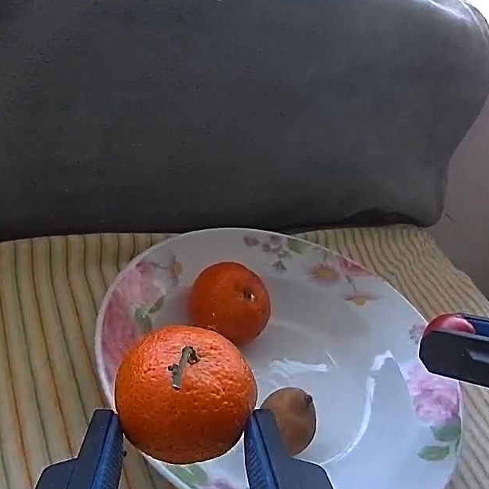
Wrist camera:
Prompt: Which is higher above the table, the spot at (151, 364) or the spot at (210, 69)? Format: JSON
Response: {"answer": "spot at (210, 69)"}

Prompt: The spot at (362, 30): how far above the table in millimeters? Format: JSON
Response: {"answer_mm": 148}

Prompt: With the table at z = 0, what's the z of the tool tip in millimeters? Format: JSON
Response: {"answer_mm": 63}

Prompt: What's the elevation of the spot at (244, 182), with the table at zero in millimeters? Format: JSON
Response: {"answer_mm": 40}

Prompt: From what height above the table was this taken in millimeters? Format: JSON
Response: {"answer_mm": 176}

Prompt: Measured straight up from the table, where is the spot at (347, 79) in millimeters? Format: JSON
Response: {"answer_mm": 115}

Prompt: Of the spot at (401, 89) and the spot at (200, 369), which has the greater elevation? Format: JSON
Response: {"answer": "spot at (401, 89)"}

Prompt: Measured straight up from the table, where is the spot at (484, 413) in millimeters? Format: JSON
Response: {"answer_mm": 0}

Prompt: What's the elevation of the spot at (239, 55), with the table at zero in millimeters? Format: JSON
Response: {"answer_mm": 118}

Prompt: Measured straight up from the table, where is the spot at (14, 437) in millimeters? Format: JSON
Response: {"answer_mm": 0}

